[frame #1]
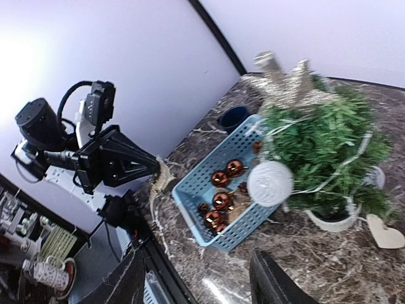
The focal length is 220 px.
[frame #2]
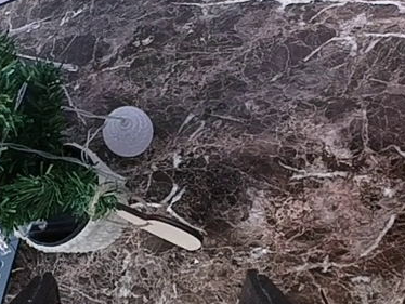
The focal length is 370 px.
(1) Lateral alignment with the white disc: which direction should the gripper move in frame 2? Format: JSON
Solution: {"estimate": "left"}
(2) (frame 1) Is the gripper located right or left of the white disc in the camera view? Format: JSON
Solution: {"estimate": "left"}
